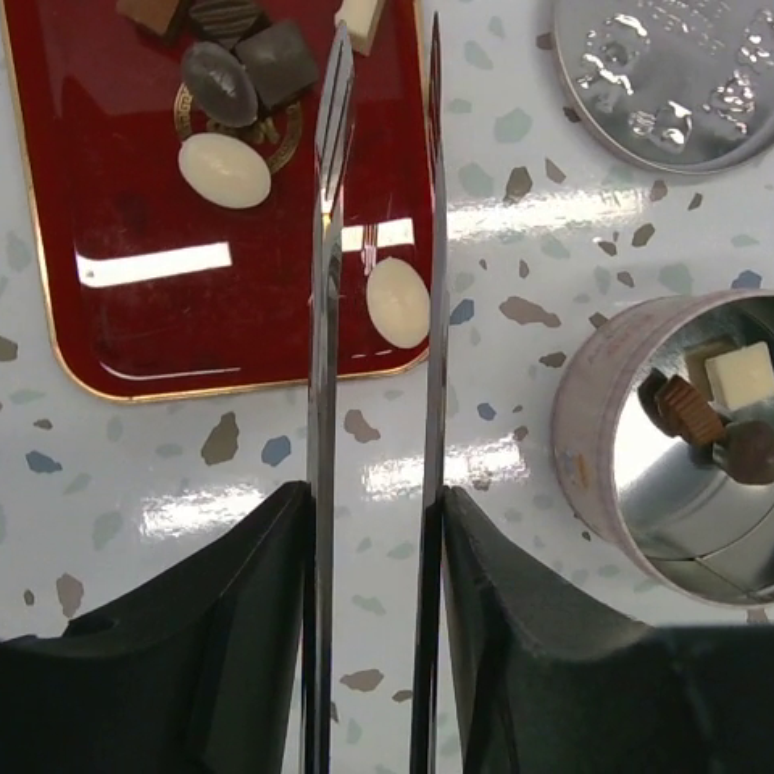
To get to the round tin @ column 690, row 87, does the red tray @ column 178, row 294 need to travel up or down in the frame?
Up.
Which direction, right or left, would a robot push the red tray @ column 178, row 294 to get it to the round tin @ column 690, row 87?
Right.
Would the fingertips end up beyond the round tin @ column 690, row 87 if the gripper moved forward exactly 20 inches? Yes or no?
Yes.
Will the fingertips stop short of the red tray @ column 178, row 294 if the gripper is pushed forward 2 inches? Yes or no?
Yes.
